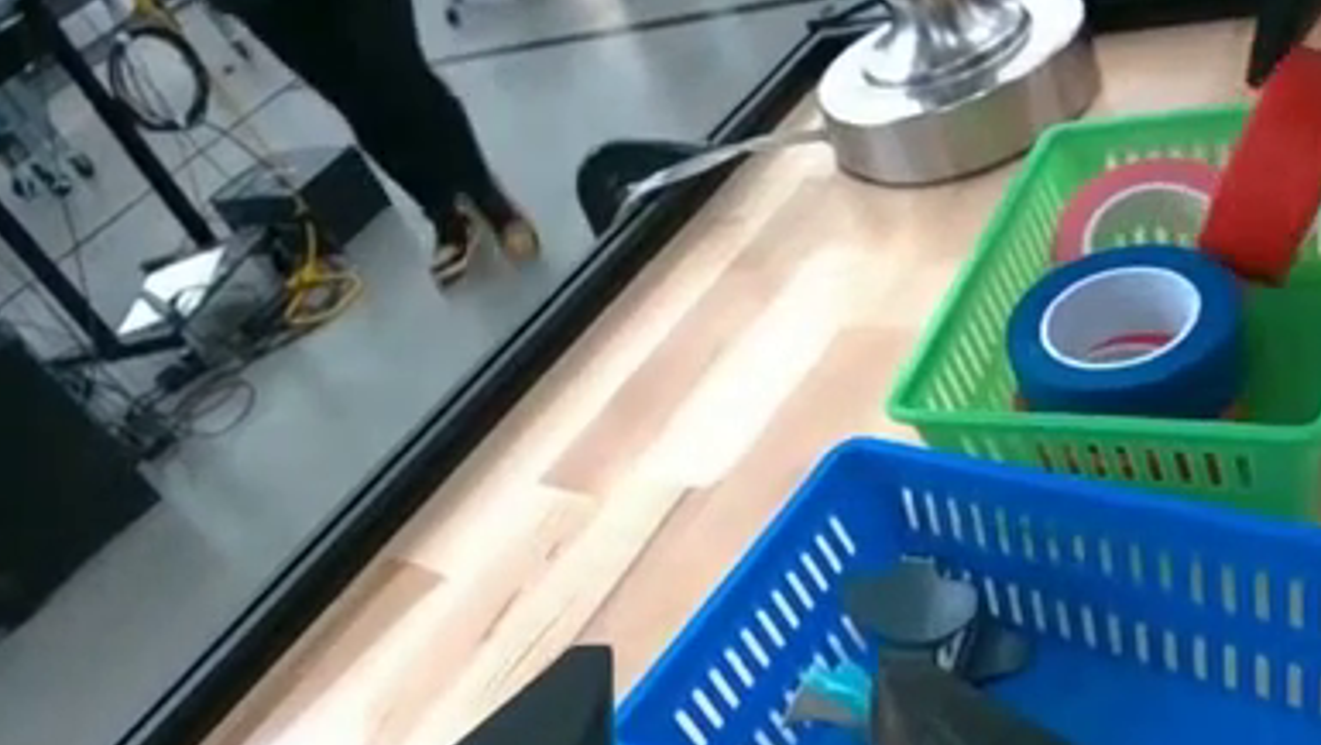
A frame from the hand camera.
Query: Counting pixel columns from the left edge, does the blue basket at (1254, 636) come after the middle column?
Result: yes
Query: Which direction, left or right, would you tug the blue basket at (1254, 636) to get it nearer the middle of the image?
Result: left
